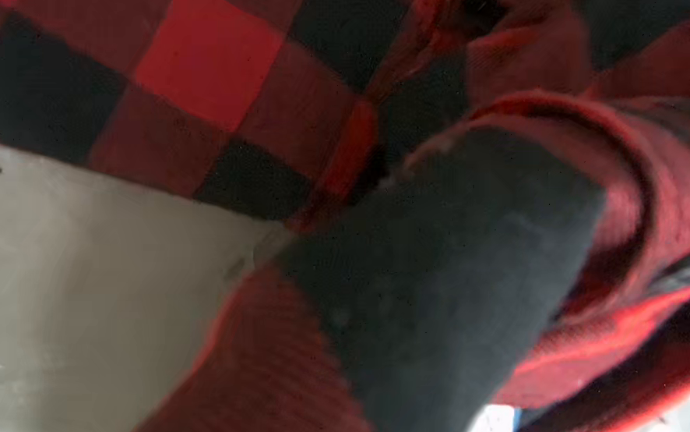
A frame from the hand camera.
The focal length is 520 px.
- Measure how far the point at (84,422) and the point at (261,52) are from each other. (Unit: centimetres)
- My estimate is 14.9 centimetres.
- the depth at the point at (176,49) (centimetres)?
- About 15.7 centimetres from the camera.
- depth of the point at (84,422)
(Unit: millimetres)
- Somewhere near 206 millimetres.
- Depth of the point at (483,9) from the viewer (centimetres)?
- Looks like 19.9 centimetres.
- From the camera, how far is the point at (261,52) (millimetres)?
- It's roughly 167 millimetres from the lens.
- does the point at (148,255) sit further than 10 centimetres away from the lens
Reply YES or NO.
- YES
